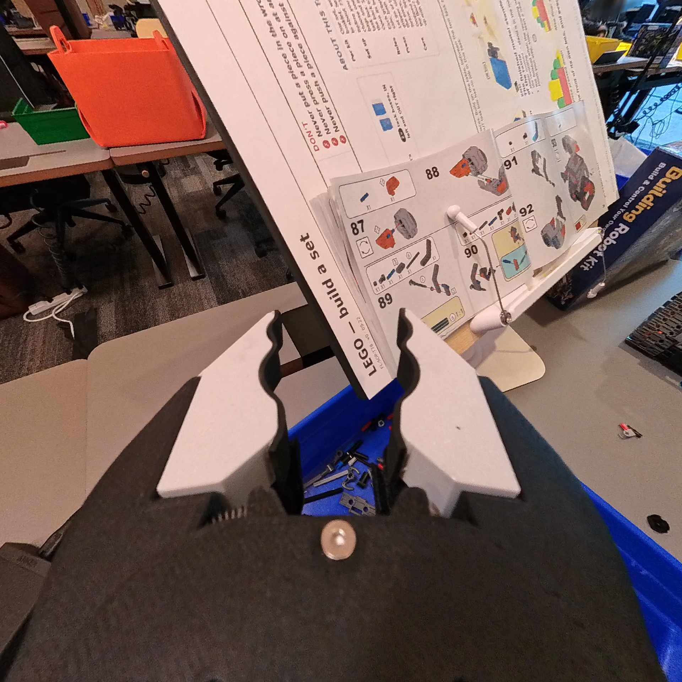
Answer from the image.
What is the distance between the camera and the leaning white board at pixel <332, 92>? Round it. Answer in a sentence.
The range from the camera to the leaning white board at pixel <332, 92> is 0.17 metres.
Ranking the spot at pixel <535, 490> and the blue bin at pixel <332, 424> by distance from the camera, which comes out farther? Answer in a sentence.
Of the pair the spot at pixel <535, 490> and the blue bin at pixel <332, 424>, the one farther out is the blue bin at pixel <332, 424>.
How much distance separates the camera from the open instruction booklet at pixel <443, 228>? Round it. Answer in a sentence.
Measured from the camera, the open instruction booklet at pixel <443, 228> is 0.21 metres away.
